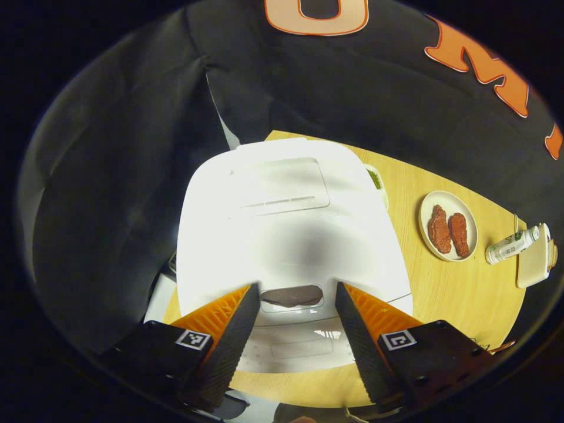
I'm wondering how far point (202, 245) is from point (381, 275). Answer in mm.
About 183 mm apart.
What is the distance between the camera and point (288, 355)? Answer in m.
Depth: 0.124 m.
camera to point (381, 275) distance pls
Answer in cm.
Maybe 14.7 cm.
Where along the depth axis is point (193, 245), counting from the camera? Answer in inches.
Roughly 7.3 in.
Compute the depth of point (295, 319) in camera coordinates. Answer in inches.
The depth is 5.5 in.
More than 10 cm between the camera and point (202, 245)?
yes
